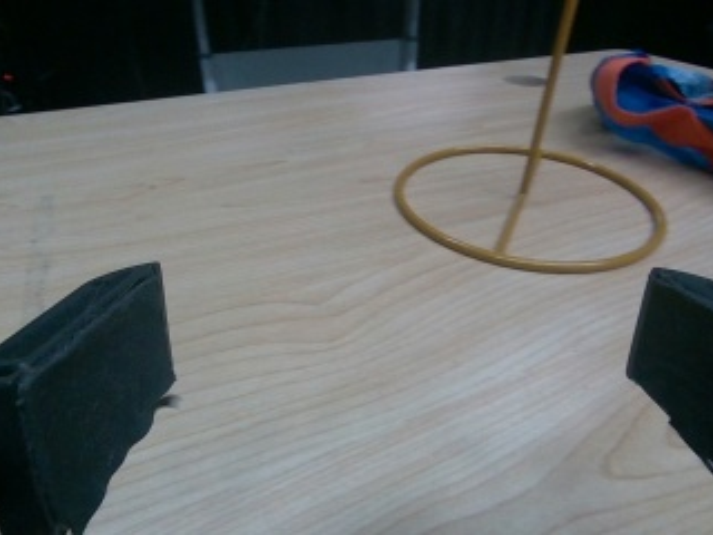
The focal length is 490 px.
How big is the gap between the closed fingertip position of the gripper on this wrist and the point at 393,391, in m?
0.076

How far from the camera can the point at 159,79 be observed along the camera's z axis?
60.66 inches

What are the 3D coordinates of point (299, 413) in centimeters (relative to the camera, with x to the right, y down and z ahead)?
(-2.0, 5.2, 17.1)

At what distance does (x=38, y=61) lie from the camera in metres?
1.617

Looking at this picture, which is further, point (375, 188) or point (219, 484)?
point (375, 188)

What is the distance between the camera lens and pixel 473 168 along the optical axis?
34.3 centimetres

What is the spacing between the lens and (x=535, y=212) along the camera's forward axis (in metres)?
0.291

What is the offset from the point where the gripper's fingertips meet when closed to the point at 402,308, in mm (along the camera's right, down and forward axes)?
(11, 11, 105)

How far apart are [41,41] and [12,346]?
6.408ft

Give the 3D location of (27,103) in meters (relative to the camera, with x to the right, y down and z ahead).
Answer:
(-1.095, -0.546, 1.596)

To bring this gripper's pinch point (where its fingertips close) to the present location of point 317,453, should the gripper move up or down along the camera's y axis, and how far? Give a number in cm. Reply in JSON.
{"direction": "down", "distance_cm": 5.3}

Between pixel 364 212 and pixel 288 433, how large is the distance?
0.157 metres

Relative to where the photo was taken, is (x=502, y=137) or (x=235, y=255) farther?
(x=502, y=137)

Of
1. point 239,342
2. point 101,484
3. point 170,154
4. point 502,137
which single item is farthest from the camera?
point 502,137

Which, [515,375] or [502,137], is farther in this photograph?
[502,137]

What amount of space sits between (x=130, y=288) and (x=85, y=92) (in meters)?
1.841

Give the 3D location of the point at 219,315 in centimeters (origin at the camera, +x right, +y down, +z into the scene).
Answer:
(-6.1, 2.1, 21.4)

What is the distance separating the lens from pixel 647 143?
36.6 cm

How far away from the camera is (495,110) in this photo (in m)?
0.455

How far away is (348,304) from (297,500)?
0.306 ft

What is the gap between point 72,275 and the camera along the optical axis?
237mm

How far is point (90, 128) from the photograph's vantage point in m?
0.409

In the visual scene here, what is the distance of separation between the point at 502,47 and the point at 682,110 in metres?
2.406

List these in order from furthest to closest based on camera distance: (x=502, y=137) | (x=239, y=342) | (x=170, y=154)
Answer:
(x=502, y=137) → (x=170, y=154) → (x=239, y=342)

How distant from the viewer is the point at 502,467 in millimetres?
154

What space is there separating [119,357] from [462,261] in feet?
0.649

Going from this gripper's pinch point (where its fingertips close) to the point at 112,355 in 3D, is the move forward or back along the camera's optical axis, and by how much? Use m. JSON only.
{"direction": "back", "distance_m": 0.042}
